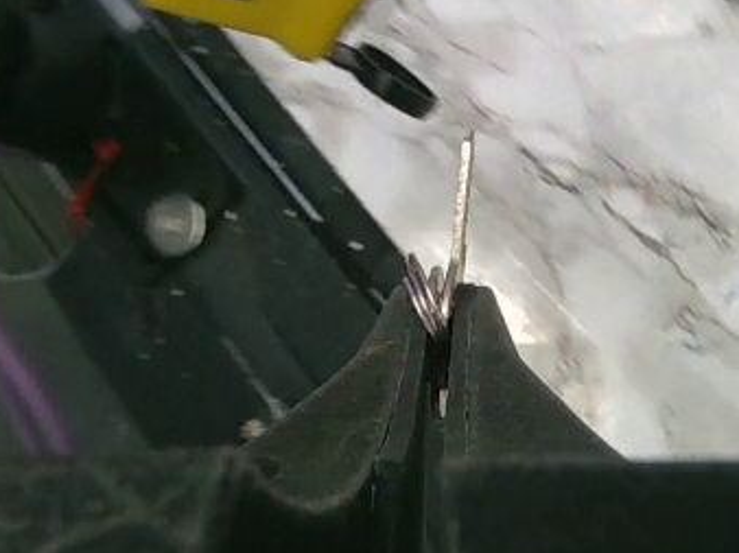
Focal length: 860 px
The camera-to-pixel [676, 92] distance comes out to 31 centimetres.
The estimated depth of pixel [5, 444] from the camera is 45 centimetres.
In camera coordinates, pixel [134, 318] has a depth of 42 centimetres.
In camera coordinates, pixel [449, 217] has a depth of 35 centimetres.
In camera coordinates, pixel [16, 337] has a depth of 45 centimetres.
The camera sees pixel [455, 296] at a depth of 14 centimetres.
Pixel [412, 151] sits 36 centimetres from the camera.
